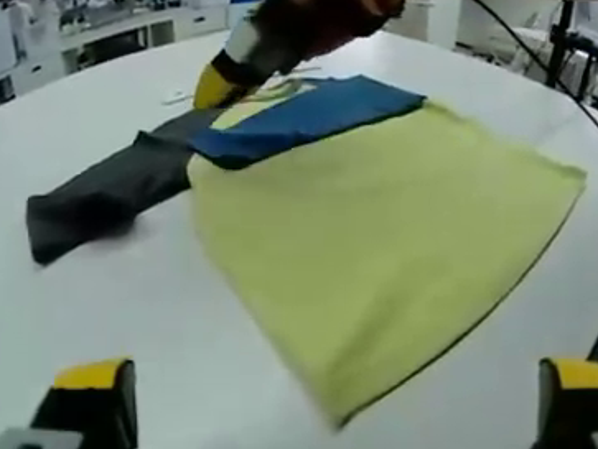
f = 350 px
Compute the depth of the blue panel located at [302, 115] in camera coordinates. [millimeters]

409

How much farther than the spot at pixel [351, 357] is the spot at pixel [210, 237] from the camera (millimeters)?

79

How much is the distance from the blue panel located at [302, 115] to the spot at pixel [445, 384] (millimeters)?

339

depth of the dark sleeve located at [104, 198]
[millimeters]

252

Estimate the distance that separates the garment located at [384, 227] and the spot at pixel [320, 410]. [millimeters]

146

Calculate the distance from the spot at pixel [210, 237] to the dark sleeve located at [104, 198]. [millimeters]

98

